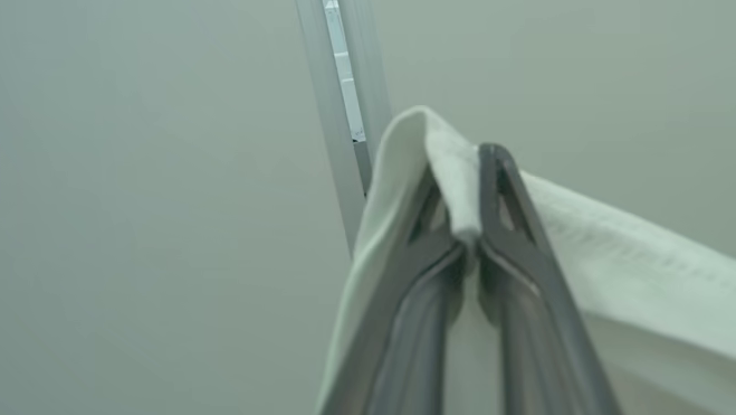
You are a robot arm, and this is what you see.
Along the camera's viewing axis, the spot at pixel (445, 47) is 66cm out.
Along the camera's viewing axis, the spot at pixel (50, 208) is 54cm out.
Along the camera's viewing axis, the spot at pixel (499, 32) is 68cm out.
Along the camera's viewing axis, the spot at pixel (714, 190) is 77cm out.
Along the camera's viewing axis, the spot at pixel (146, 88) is 56cm out.
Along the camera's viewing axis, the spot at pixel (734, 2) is 77cm out.
